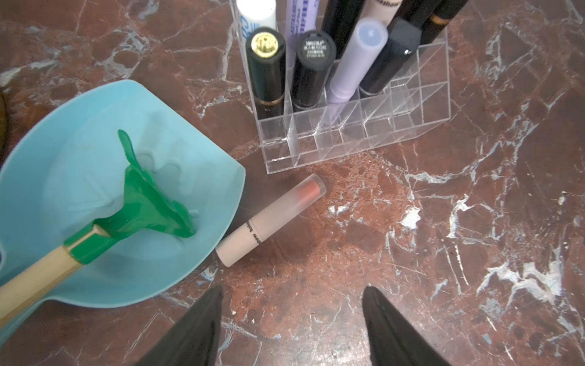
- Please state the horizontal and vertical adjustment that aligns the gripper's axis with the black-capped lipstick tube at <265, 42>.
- 1.2 cm left, then 9.9 cm up
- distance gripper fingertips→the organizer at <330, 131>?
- 12.8 cm
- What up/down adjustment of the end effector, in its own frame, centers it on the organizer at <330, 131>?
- 4.4 cm up
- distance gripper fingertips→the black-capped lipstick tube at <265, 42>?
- 11.1 cm
